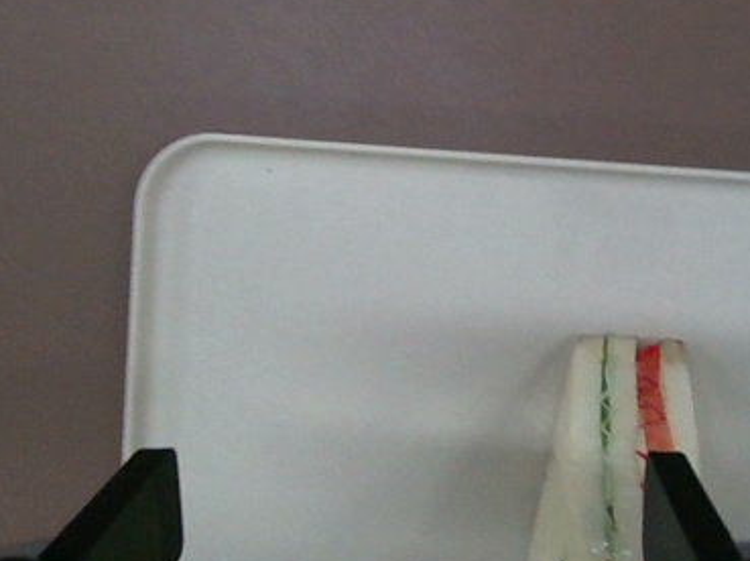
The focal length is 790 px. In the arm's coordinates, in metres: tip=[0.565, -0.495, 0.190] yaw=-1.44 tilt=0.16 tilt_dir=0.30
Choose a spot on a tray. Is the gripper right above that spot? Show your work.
Tray: pixel (356, 322)
Spot straight below the gripper: (459, 321)
Gap right in the image ≈ -0.046 m
Gap up in the image ≈ 0.000 m
Image right, in the arm's axes = (cos(yaw), sin(yaw)) = (cos(-1.44), sin(-1.44)) = (0.130, -0.991)
Image up, in the arm's axes = (-sin(yaw), cos(yaw)) = (0.991, 0.130)
Move = gap right × image right + gap up × image up = -0.046 × (0.130, -0.991) + 0.000 × (0.991, 0.130) = (-0.006, 0.046) m
Target = tip + move = (0.565, -0.495) + (-0.006, 0.046) = (0.559, -0.449) m
Distance to move = √((-0.006)² + 0.046²) = 0.046 m
Lined up (within 0.02 m)? 0.046 ≥ 0.02, so no
